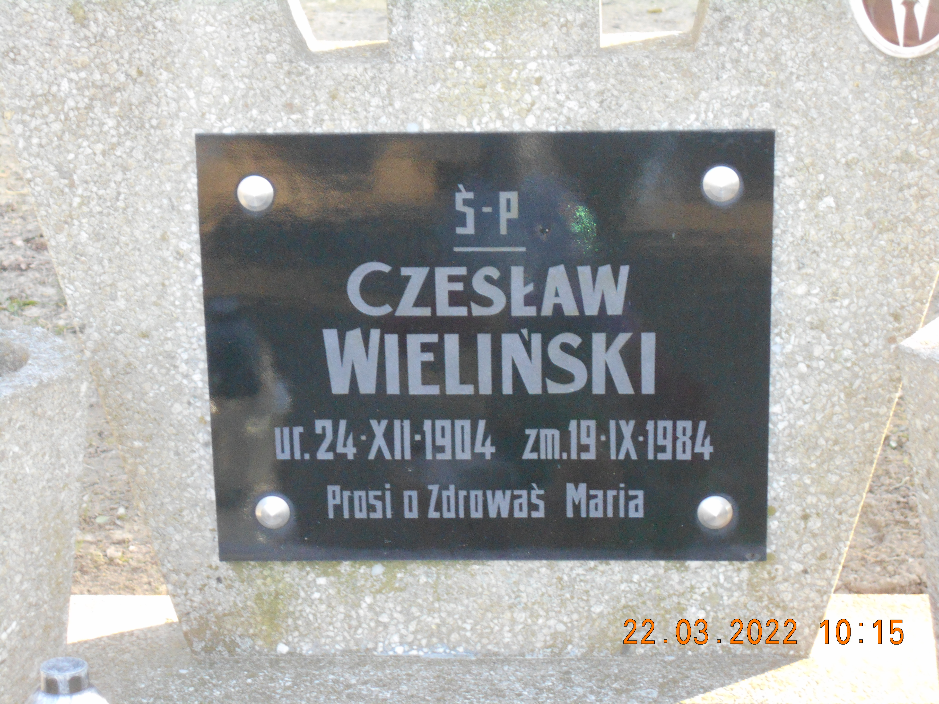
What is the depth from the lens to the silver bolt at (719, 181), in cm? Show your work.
Edge pixels: (701, 184), (741, 184)
Actual span across the line of sight ≈ 2.9 cm
Apparent span = 741 - 701 = 40 px
Focal length ≈ 2690 px
Depth = focal length * actual span / apparent span = 2690 * 2.9 / 40 = 195.0 cm
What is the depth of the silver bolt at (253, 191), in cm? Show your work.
Edge pixels: (236, 193), (274, 193)
Actual span across the line of sight ≈ 2.7 cm
Apparent span = 274 - 236 = 38 px
Depth = focal length * actual span / apparent span = 2690 * 2.7 / 38 = 191.1 cm
